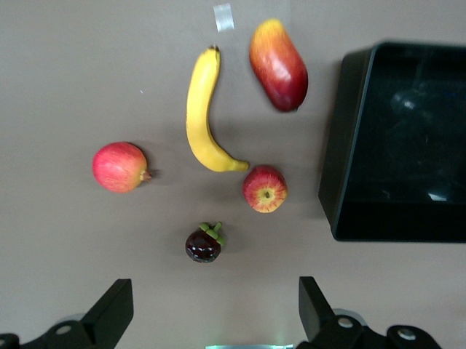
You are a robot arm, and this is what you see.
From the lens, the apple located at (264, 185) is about 41.7 cm away.
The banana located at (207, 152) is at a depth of 42.8 cm.
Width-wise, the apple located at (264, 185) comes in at 6.7 cm.
